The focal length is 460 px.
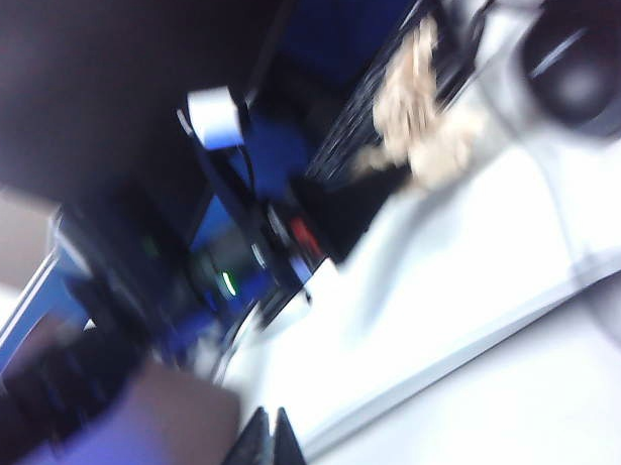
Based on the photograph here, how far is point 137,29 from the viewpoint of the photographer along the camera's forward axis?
46.1 cm

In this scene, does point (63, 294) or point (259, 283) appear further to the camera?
point (63, 294)

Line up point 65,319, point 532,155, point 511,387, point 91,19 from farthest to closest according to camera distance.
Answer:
point 65,319
point 91,19
point 511,387
point 532,155

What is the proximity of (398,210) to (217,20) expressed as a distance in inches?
10.15

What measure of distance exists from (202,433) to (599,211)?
0.47 metres

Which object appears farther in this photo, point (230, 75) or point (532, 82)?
point (230, 75)

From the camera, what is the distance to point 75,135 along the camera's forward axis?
563 millimetres

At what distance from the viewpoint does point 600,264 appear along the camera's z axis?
0.18 meters

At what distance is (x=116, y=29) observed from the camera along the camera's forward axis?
18.23 inches

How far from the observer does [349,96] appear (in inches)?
21.85

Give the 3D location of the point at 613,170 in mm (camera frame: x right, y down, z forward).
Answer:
(123, -25, 188)

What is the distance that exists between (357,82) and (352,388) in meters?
0.38

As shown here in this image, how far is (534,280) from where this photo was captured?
8.16 inches

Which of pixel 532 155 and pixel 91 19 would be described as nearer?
pixel 532 155

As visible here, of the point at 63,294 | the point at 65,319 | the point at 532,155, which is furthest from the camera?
the point at 63,294

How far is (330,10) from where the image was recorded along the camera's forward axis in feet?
1.75

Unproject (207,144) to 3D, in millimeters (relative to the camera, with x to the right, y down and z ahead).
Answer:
(-56, -48, 250)

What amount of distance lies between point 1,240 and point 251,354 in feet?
6.00

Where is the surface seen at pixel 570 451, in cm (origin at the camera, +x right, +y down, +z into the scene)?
(12.4, 10.5, 21.9)

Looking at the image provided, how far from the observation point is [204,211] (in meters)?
0.64

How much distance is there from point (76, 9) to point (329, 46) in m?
0.28

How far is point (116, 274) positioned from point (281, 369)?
0.859ft

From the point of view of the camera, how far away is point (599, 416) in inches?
8.39
